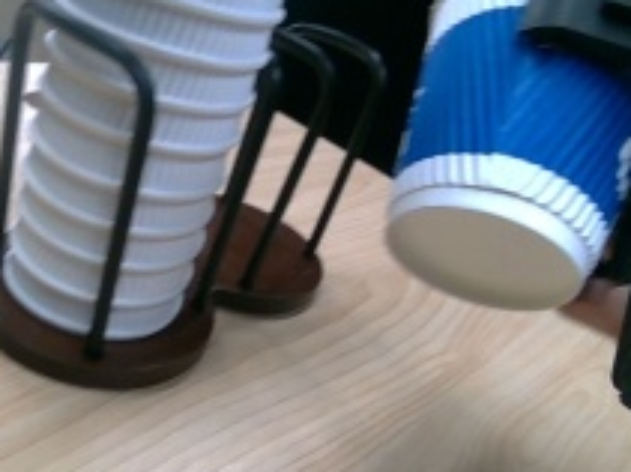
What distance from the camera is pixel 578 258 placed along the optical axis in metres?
0.17

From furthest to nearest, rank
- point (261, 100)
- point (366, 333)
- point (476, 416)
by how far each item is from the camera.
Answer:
point (366, 333)
point (476, 416)
point (261, 100)

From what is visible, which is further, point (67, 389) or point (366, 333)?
point (366, 333)

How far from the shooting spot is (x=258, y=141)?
0.859 ft

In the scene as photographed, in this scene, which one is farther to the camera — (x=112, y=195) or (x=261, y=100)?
(x=261, y=100)

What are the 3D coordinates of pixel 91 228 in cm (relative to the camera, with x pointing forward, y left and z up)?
(22.5, 8.1, 0.3)

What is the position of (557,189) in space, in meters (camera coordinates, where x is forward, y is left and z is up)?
(0.171, -0.059, 0.011)

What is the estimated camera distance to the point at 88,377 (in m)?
0.24

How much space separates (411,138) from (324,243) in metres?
0.24

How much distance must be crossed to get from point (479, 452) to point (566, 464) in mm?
49

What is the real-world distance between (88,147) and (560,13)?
14.8 centimetres

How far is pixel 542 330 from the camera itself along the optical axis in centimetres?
44.3

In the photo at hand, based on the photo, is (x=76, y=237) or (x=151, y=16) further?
(x=76, y=237)

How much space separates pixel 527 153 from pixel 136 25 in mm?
119

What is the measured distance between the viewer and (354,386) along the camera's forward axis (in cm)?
30.8

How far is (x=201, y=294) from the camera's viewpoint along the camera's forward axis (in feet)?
0.95

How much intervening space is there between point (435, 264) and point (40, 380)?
149mm

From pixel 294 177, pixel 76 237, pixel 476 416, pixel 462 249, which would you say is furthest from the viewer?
pixel 476 416

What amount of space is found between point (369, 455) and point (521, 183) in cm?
14.6

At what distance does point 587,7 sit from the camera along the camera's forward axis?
0.18m

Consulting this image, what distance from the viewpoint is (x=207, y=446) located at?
23.8 centimetres

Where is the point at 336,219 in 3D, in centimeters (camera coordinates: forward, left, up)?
(47.7, -1.4, 1.2)

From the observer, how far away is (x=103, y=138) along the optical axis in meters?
0.21
